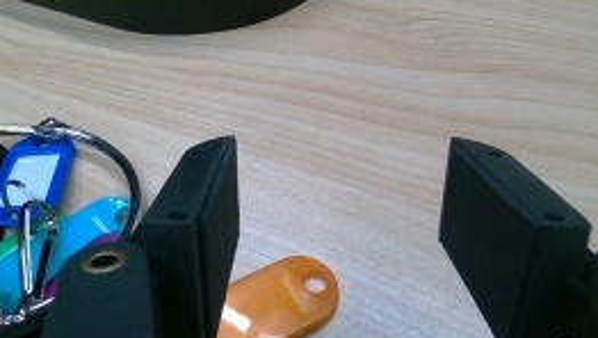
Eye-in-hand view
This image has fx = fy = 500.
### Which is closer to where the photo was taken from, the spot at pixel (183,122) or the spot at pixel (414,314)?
The spot at pixel (414,314) is closer.

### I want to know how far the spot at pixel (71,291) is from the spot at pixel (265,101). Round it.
Estimated: 14 centimetres.

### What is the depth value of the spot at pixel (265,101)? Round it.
Approximately 20 centimetres.

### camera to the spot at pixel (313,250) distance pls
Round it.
The spot at pixel (313,250) sits about 15 centimetres away.

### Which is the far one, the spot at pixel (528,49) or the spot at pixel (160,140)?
My answer is the spot at pixel (528,49).

